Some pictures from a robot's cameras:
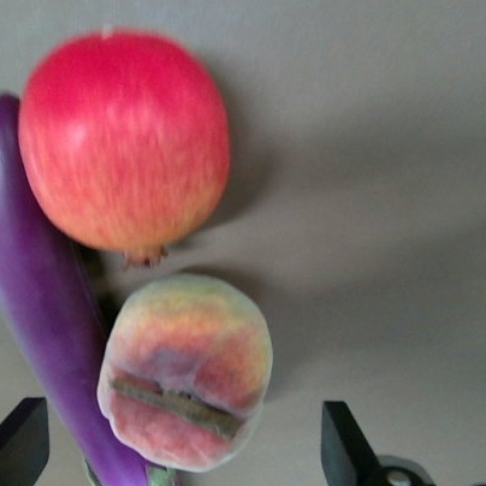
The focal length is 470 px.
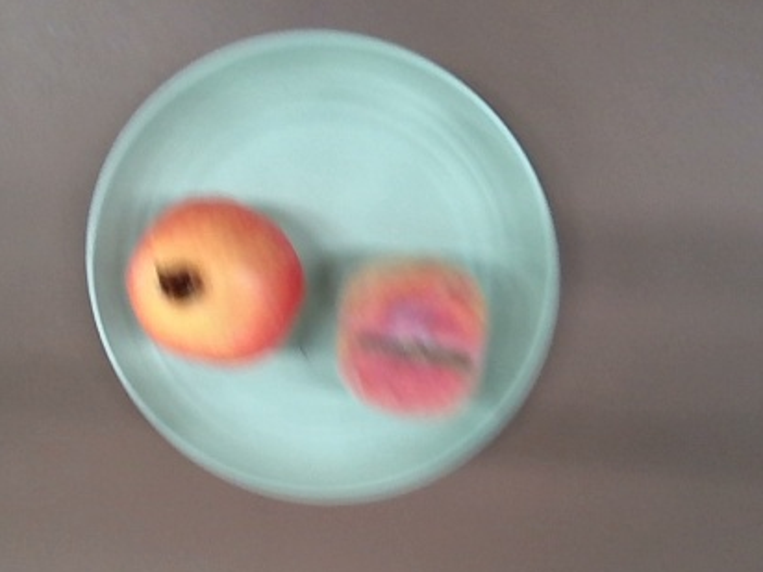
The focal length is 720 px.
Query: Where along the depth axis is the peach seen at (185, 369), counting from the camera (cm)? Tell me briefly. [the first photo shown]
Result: Close to 17.1 centimetres.
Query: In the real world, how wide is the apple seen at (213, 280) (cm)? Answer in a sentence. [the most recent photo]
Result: I'd estimate 7.4 centimetres.
